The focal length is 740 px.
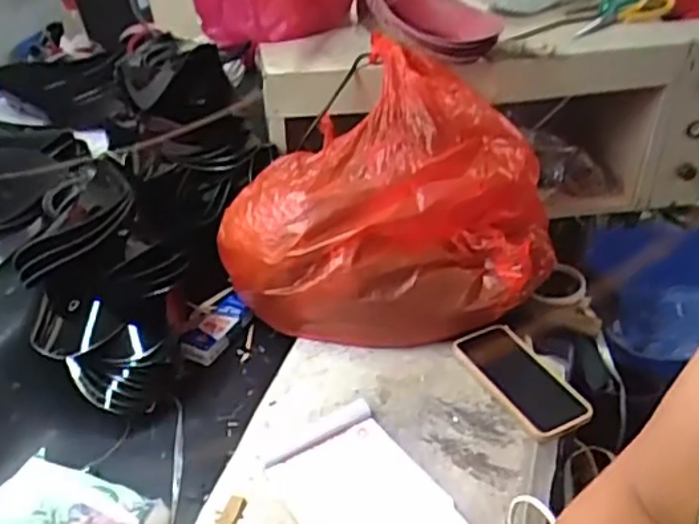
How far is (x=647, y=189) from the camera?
113.1cm

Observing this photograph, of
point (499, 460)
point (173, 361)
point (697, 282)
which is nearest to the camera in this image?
point (499, 460)

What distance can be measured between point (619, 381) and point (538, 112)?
42.7 centimetres

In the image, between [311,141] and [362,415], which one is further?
[311,141]

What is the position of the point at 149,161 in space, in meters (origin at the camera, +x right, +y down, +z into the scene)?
(-0.265, -0.133, 0.985)

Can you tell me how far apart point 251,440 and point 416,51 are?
1.658 feet

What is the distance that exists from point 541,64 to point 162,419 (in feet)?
2.14

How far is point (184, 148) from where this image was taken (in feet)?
3.11

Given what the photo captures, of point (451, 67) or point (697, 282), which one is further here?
point (697, 282)

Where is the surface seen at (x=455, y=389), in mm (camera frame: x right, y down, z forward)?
(119, 142, 835)

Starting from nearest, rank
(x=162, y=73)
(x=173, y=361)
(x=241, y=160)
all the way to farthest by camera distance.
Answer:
(x=173, y=361)
(x=241, y=160)
(x=162, y=73)

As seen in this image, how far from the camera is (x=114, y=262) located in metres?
0.84

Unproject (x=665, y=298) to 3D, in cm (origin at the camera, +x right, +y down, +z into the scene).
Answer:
(85.1, 9.8, 200.4)

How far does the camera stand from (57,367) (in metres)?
0.85

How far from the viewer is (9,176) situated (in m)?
1.03

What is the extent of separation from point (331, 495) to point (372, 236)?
282 mm

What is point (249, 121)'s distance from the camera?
93.0 cm

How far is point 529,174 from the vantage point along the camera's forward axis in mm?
895

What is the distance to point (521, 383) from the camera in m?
0.84

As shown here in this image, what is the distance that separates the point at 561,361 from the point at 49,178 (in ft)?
2.38

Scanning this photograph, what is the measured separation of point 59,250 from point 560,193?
2.389 feet

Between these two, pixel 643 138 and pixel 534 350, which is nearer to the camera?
pixel 534 350

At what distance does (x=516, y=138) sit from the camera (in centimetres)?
88.8
